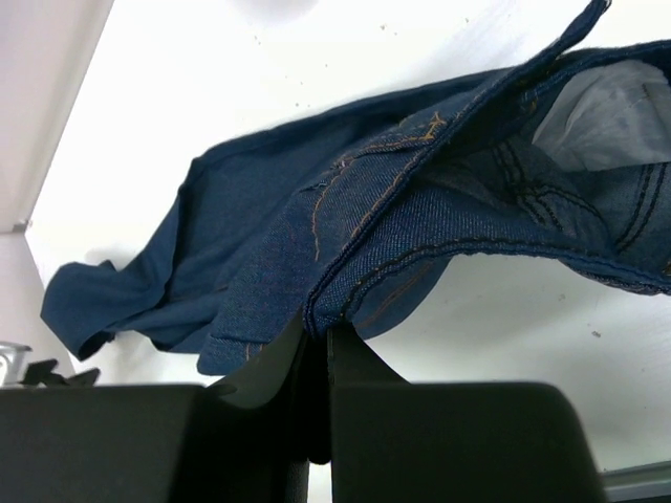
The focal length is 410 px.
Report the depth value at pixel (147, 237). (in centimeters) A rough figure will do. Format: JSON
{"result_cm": 58}
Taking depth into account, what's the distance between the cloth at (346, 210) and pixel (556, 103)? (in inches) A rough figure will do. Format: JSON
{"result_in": 7}
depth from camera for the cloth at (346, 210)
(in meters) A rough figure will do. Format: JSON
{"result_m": 0.13}
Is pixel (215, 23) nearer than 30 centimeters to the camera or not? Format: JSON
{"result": false}
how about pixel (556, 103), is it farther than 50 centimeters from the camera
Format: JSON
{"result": false}
